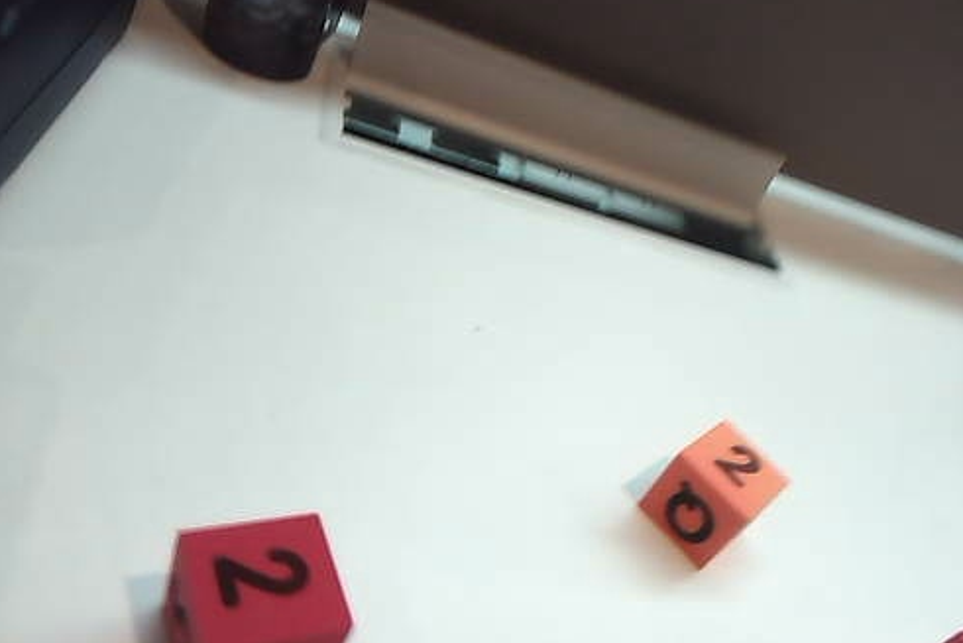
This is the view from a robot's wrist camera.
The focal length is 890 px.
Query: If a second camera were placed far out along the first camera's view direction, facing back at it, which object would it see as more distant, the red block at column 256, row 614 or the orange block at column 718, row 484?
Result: the red block
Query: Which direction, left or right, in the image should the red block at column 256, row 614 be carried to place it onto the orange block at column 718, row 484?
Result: right
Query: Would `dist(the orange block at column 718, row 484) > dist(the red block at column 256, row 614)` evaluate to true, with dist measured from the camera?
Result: yes
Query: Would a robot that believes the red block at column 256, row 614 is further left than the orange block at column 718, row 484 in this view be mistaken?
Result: no
